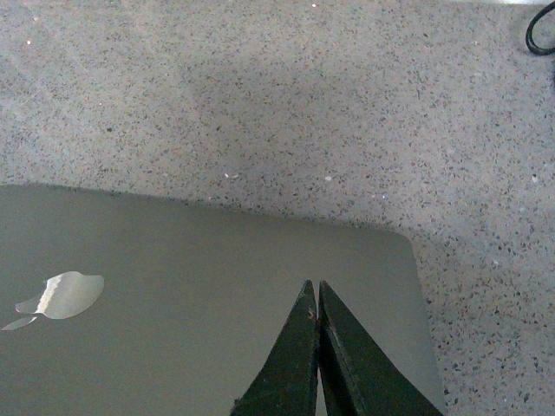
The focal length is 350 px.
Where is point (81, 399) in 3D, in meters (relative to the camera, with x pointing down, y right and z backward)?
(0.108, -0.114, -0.198)

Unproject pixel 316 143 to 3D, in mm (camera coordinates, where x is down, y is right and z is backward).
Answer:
(-51, 28, -254)

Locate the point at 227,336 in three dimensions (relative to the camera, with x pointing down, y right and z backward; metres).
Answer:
(0.073, -0.030, -0.201)

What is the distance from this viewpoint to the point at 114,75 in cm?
30.6

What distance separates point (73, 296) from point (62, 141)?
0.14 meters

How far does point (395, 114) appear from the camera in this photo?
0.25m

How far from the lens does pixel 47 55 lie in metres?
0.33

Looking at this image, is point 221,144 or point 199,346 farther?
point 221,144

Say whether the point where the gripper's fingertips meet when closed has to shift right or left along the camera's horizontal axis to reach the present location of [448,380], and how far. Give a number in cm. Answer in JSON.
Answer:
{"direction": "right", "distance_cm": 8.7}

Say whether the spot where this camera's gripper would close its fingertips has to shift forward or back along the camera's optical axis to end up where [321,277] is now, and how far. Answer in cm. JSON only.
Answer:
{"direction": "forward", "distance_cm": 10.8}

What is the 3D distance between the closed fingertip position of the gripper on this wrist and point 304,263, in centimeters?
11.4

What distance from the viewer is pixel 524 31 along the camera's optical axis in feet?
0.86

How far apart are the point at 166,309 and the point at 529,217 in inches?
9.22

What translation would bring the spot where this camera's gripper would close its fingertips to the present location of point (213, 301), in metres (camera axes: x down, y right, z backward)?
(0.032, -0.047, -0.111)

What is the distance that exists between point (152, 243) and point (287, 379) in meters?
0.19

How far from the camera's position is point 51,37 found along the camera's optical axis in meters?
0.34

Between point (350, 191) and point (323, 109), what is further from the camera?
point (323, 109)

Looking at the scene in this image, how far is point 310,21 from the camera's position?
296 mm

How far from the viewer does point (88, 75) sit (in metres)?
0.31

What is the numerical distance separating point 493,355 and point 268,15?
1.012 feet

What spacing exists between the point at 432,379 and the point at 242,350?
0.351 feet

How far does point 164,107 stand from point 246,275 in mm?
162

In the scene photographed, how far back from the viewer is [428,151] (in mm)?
239

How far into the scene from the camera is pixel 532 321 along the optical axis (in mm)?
194

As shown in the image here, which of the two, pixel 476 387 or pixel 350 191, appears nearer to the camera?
pixel 476 387

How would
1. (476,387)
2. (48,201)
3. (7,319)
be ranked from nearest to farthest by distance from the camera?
1. (476,387)
2. (7,319)
3. (48,201)

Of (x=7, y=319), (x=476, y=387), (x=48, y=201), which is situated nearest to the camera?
(x=476, y=387)
